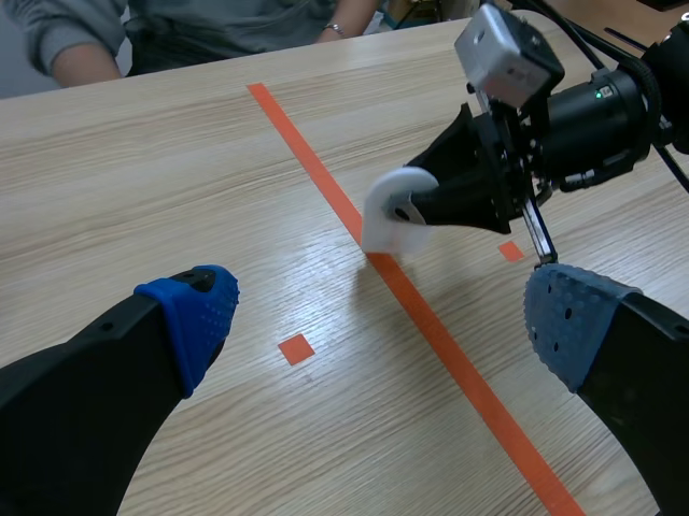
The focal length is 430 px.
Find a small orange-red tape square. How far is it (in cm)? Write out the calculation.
Position in the image: (295, 348)
Opposite edges: (284, 356), (307, 342)
Span in pixels = √((307 − 284)² + (356 − 342)²) = 27 px
Physical span ≈ 1.9 cm
Depth = focal length × physical span ÷ span in pixels = 430 × 1.9 ÷ 27 = 30.3 cm
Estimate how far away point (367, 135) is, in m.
0.465
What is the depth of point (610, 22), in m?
0.730
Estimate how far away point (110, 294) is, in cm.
31.9
